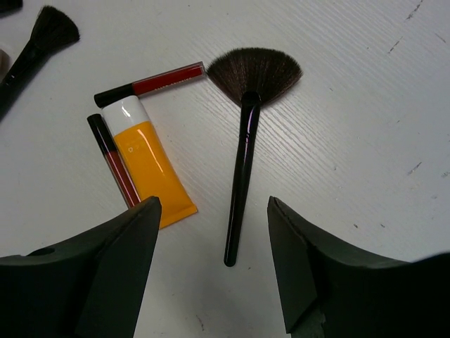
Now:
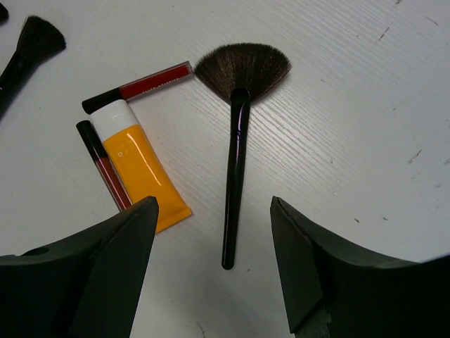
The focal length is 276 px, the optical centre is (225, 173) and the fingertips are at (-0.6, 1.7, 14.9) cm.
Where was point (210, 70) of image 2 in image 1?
[223, 72]
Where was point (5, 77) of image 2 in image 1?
[18, 66]
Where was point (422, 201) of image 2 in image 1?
[418, 211]
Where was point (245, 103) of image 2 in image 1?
[255, 106]
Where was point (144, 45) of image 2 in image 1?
[159, 42]
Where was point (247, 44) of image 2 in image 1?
[261, 49]
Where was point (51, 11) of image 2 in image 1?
[66, 3]
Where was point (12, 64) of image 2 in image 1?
[25, 53]
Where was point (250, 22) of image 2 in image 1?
[264, 27]
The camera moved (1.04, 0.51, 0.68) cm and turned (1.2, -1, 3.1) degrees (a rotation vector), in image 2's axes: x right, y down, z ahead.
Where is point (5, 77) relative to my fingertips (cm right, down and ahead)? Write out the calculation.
In image 1: (18, 66)
Lens distortion: small
Without the rotation = (18, 66) rotated by (-1.2, 1, -3.1) degrees = (22, 85)
Disparity in x = 22 - 5 = 17 px
Pixels from centre = 22 - 225 = -203 px
Depth = (focal length * move right - pixels from centre * move ahead) / disparity = (276 * 1.04 - (-203) * 0.68) / 17 = (287.04 - (-138.04)) / 17 = 425.08 / 17 = 25.0 cm
Right of the camera ~ -20.1 cm
Down from the camera ~ -8.8 cm
From the fingertips = (right, down, depth) - fingertips = (-20.1, -8.8, 25.0) - (-0.6, 1.7, 14.9) = (-19.5, -10.5, 10.1) cm
Would the fingertips close on that exact spot? no
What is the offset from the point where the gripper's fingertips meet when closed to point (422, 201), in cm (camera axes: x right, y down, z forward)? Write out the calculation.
In image 1: (418, 211)
Lens distortion: small
Without the rotation = (418, 211) rotated by (-1.2, 1, -3.1) degrees = (428, 207)
Disparity in x = 428 - 422 = 6 px, too small to triangulate
Depth ~ 21.8 cm
Right of the camera ~ 15.8 cm
Down from the camera ~ 2.3 cm
From the fingertips = (right, down, depth) - fingertips = (15.8, 2.3, 21.8) - (-0.6, 1.7, 14.9) = (16.4, 0.6, 6.9) cm
Would the fingertips close on that exact spot? no
